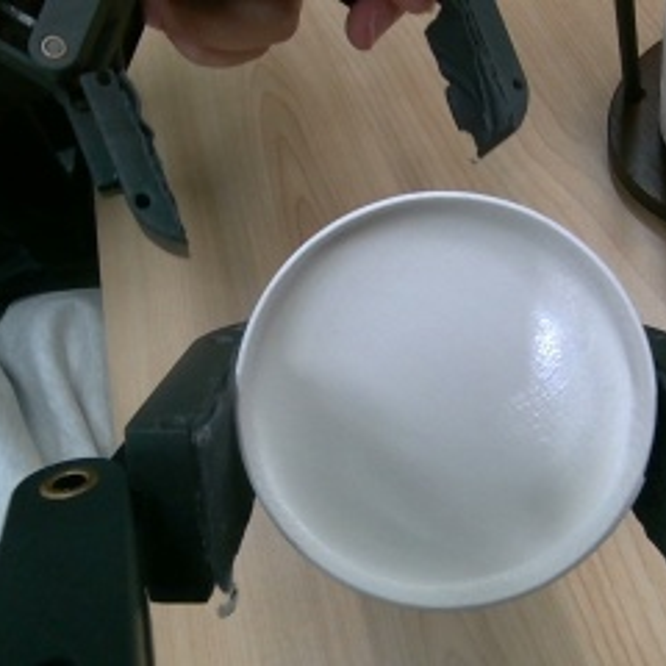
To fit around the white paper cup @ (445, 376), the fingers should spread 5.6 cm.
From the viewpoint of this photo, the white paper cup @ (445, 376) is 8.5 cm away.
